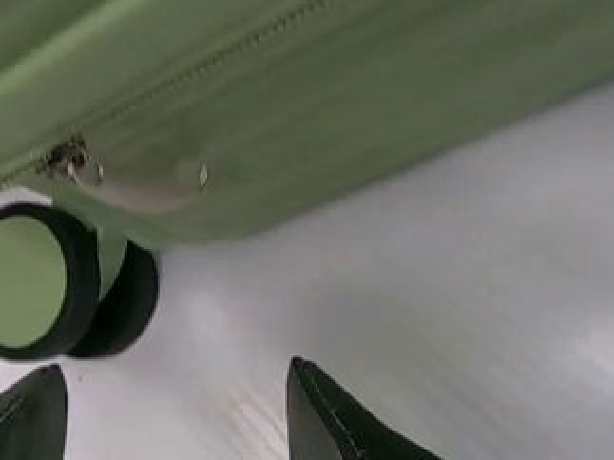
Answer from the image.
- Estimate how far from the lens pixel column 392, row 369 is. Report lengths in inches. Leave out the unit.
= 8.9
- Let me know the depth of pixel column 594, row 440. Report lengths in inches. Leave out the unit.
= 7.7
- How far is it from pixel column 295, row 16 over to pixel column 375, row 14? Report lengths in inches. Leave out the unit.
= 0.8
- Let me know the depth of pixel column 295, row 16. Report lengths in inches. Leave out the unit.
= 5.1
